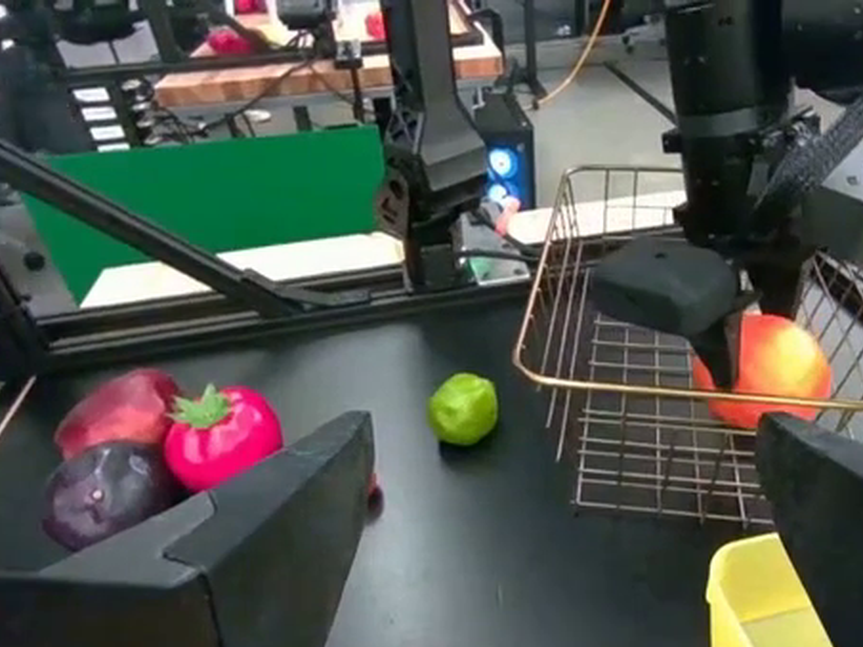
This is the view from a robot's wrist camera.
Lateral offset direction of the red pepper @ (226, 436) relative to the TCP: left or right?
Left
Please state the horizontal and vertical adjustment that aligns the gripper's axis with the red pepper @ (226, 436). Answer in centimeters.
Left by 19.3 centimeters, down by 13.4 centimeters
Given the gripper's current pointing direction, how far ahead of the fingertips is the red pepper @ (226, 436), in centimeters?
23.7 centimeters
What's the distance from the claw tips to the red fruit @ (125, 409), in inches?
15.5 inches
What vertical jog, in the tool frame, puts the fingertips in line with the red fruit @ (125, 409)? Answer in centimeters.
Down by 12.7 centimeters
